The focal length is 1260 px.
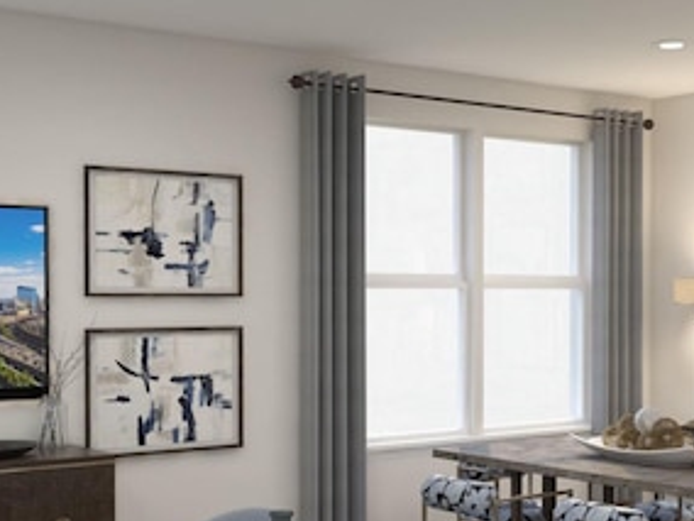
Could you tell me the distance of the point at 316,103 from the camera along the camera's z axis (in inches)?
248

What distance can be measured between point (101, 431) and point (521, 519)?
1975 millimetres

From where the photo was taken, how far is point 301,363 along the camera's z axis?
6.34 m

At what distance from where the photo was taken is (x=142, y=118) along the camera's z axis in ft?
19.4

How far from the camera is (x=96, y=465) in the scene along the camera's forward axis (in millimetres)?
5339

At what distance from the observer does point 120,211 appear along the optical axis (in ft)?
19.2

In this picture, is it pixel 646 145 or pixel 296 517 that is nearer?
pixel 296 517

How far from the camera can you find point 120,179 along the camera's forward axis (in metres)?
5.84

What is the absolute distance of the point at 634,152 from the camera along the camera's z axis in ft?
25.1

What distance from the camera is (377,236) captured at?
22.5 ft

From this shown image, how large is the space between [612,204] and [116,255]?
316 centimetres

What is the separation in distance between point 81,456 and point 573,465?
2.07 meters

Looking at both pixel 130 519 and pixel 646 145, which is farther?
pixel 646 145

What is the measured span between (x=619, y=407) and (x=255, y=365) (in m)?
2.51

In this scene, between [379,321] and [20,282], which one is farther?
[379,321]

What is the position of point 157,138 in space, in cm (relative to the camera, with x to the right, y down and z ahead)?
(-88, -57, 597)

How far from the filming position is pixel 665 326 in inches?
306

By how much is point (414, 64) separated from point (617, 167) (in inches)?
62.2

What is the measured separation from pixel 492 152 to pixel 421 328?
3.68 ft

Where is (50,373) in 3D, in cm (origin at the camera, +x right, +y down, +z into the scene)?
(-131, 50, 564)

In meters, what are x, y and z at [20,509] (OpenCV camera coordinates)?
(-1.31, 1.01, 5.12)
